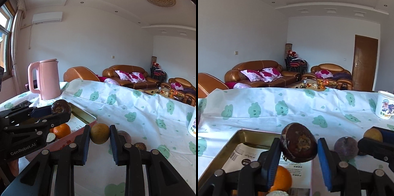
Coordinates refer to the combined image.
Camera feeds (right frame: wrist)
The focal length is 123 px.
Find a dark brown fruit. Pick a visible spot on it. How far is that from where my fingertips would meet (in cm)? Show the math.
Where the fingertips would meet: at (299, 142), depth ≈ 13.1 cm
Dark brown fruit: at (298, 142), depth ≈ 11.0 cm
Ahead = object depth - fingertip depth = 11.0 - 13.1 = -2.1 cm
Right of the fingertips ≈ -0.1 cm
Down from the fingertips ≈ -0.5 cm
Total distance = sqrt(ahead^2 + right^2 + down^2) = sqrt((-2.1)^2 + (-0.1)^2 + (-0.5)^2) = 2.2 cm
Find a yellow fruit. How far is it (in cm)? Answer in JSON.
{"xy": [373, 135], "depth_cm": 12.0}
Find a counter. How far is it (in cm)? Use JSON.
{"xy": [282, 111], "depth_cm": 40.6}
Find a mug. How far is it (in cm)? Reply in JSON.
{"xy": [387, 106], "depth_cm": 38.4}
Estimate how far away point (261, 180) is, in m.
0.07
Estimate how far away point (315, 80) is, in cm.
303.0
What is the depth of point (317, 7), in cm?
293.7
